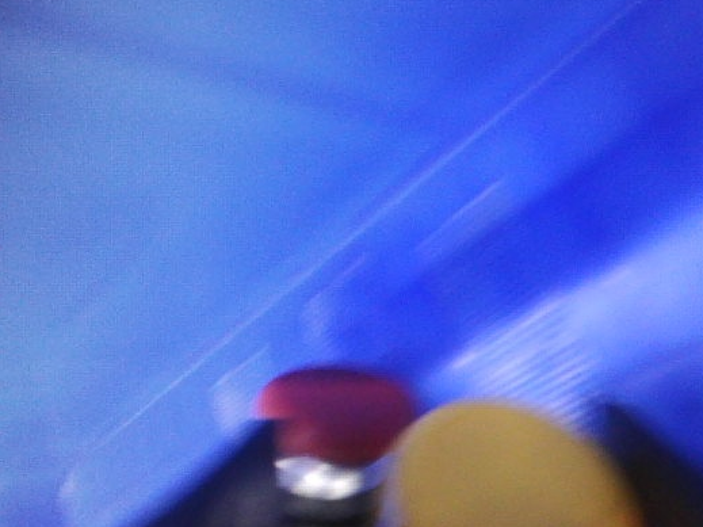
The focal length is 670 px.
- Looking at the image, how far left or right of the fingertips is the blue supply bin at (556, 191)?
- 1.0 inches to the right, roughly.
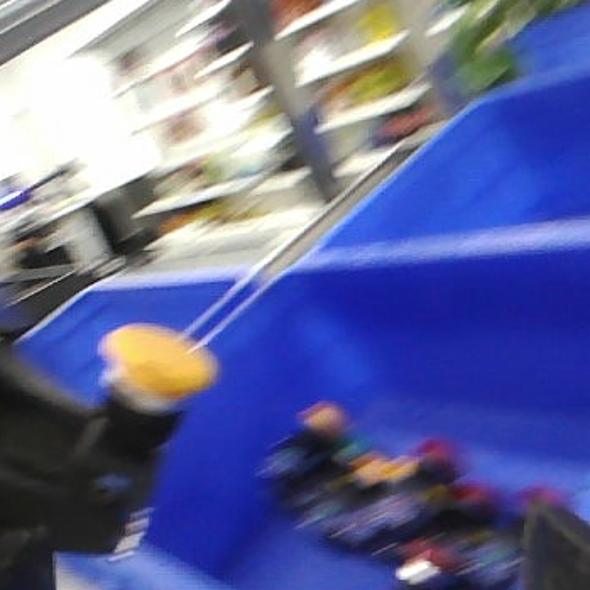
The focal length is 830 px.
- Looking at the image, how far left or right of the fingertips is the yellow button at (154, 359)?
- 1.7 inches to the left, roughly.
